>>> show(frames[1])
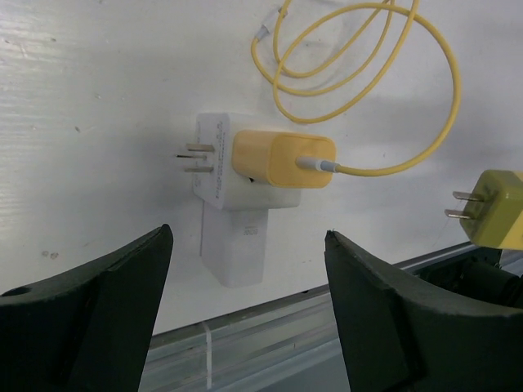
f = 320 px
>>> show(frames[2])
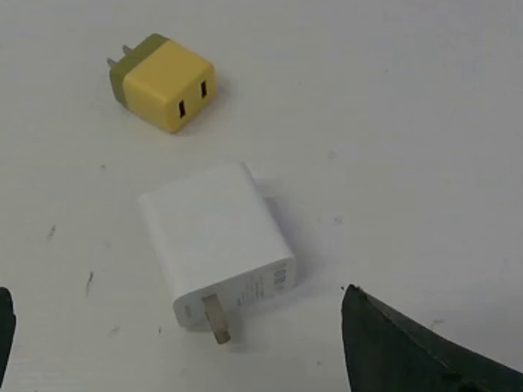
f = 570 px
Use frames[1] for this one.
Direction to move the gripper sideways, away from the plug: left.
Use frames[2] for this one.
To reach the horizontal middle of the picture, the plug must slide right.
